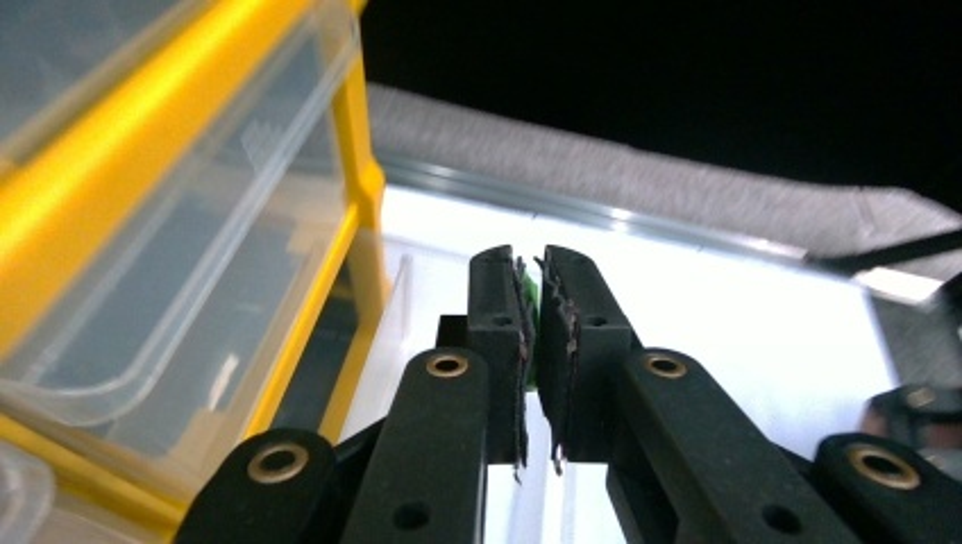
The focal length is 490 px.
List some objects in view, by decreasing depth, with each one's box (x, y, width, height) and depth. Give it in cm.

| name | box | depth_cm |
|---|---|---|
| clear plastic bin | [0, 0, 358, 490] | 7.6 |
| yellow storage rack | [0, 0, 388, 535] | 6.9 |

